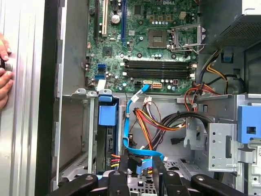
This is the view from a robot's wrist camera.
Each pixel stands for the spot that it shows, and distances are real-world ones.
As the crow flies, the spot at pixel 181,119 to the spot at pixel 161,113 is 4.5cm.
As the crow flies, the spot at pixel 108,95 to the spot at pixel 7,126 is 32.6cm.
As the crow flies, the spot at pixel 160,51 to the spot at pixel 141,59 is 4.3cm.
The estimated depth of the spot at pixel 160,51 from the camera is 35.3cm.
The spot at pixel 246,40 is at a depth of 28.6cm.
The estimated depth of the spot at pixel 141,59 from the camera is 35.5cm.
